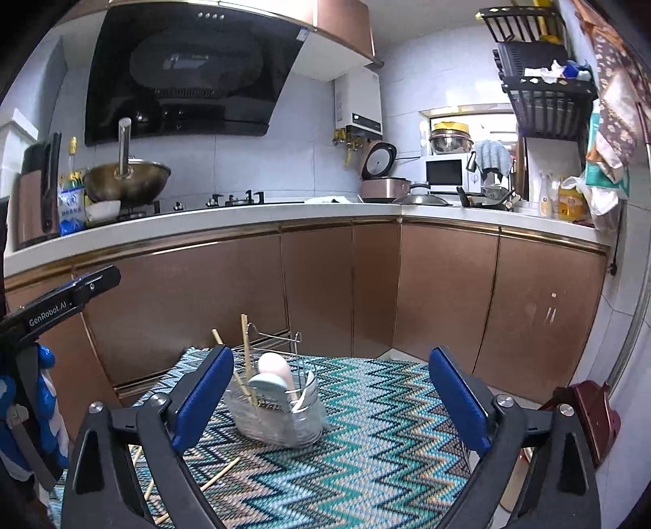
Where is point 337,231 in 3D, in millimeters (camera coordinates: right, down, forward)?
(20, -153, 829)

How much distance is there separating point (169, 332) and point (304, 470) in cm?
45.7

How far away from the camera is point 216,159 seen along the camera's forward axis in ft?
3.269

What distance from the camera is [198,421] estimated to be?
7.3cm

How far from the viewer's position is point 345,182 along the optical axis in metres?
1.557

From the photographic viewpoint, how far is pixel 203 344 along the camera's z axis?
1.918 feet

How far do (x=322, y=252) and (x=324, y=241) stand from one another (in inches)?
1.47

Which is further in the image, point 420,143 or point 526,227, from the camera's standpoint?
point 420,143

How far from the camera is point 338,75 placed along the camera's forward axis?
1.183 meters

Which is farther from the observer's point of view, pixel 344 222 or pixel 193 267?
pixel 344 222

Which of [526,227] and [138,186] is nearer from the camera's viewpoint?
[138,186]

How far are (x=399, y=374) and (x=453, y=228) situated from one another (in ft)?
2.176

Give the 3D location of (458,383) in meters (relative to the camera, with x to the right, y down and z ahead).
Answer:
(0.051, 0.042, 0.085)

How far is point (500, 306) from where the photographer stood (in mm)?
794

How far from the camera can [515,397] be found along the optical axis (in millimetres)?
755

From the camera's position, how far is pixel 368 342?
42.96 inches

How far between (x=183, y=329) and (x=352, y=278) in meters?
0.609
